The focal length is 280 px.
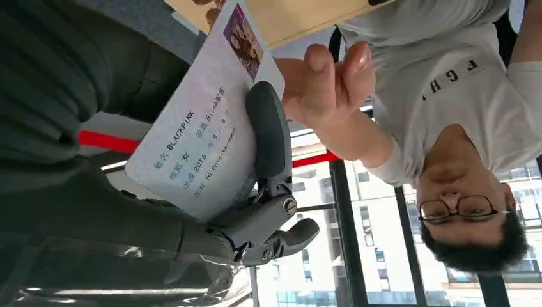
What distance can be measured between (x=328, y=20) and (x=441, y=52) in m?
0.33

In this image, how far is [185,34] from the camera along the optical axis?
5.490 feet

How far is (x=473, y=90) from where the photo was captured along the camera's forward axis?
625 millimetres

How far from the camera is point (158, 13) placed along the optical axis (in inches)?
58.20

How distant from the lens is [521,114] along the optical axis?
0.58 m

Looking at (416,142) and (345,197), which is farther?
(345,197)

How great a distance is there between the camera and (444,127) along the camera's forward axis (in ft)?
2.10

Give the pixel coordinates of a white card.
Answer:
[199,141]

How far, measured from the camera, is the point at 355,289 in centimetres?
307.8

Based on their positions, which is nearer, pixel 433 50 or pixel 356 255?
pixel 433 50

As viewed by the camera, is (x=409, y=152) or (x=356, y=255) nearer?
(x=409, y=152)

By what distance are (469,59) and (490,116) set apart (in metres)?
0.15

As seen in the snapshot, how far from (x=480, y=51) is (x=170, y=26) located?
4.989 ft

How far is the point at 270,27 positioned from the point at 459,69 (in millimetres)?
463

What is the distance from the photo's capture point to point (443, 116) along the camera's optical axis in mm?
640

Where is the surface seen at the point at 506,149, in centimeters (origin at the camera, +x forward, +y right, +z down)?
(60.2, 51.7, -1.4)

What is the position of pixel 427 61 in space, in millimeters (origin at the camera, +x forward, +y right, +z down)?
(673, 384, -232)

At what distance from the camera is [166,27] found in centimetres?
158.8
